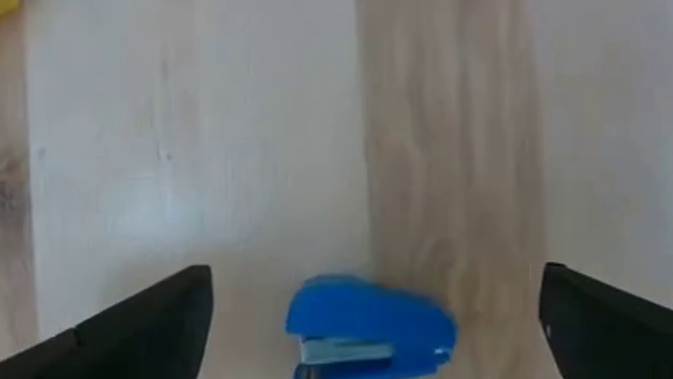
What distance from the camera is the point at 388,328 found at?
0.114m

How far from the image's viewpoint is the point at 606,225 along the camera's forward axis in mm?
134

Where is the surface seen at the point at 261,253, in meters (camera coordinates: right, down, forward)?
(-0.019, 0.017, 0.130)

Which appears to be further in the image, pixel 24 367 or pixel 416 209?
pixel 416 209

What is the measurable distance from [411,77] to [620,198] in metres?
0.065

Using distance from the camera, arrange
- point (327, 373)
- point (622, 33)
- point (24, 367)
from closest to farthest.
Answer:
1. point (24, 367)
2. point (327, 373)
3. point (622, 33)

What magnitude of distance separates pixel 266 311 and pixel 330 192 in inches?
1.37

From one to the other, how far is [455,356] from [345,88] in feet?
0.248

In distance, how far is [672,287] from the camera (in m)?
0.134

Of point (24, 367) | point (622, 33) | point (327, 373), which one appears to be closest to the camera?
point (24, 367)

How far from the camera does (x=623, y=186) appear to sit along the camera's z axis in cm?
13.5

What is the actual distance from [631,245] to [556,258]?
0.068ft

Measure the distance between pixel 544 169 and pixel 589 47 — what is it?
3.5 cm

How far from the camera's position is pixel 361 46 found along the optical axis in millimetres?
134

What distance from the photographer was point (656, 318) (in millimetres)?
78

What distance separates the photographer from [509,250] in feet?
0.436

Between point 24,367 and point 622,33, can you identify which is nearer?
point 24,367

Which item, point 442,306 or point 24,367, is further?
point 442,306

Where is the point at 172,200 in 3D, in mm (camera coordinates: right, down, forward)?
(-42, 3, 130)

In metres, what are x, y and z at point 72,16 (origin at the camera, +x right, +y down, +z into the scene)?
(-0.069, -0.045, 0.131)

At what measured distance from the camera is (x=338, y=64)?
0.438 feet

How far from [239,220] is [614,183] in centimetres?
10.0

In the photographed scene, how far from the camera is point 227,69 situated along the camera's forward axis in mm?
132
